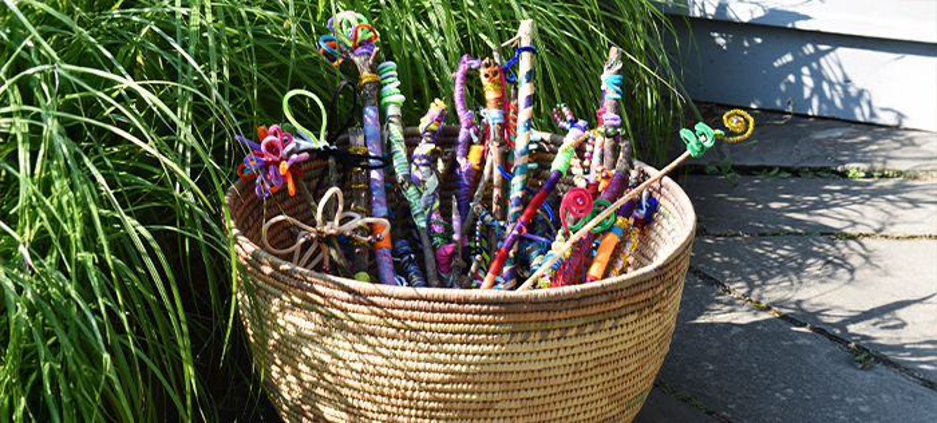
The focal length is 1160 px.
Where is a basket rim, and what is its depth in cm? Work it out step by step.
Location: (466, 292)
Opposite edges: (245, 252), (691, 244)
Size in pixels = sqrt((691 - 245)**2 + (252 - 244)**2) = 446 px
Real size ~ 39.8 cm
Distance from the camera = focal length * real size / size in pixels = 1160 * 39.8 / 446 = 103.5 cm
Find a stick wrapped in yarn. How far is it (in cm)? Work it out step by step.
Location: (402, 163)
Opposite edges: (383, 64), (434, 287)
Size in pixels = sqrt((434 - 383)**2 + (287 - 64)**2) = 229 px
Real size ~ 25.5 cm
Distance from the camera = focal length * real size / size in pixels = 1160 * 25.5 / 229 = 129.2 cm
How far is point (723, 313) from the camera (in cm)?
155.8
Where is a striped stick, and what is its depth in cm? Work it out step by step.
Location: (521, 142)
Opposite edges: (510, 287), (529, 19)
Size in pixels = sqrt((529 - 510)**2 + (287 - 19)**2) = 269 px
Real size ~ 29.4 cm
Distance from the camera = focal length * real size / size in pixels = 1160 * 29.4 / 269 = 126.8 cm
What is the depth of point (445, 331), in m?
1.036
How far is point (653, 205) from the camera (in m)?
1.276
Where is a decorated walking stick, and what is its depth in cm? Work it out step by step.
Location: (370, 86)
Opposite edges: (354, 14), (391, 284)
Size in pixels = sqrt((391 - 354)**2 + (284 - 14)**2) = 273 px
Real size ~ 30.0 cm
Distance from the camera = focal length * real size / size in pixels = 1160 * 30.0 / 273 = 127.5 cm
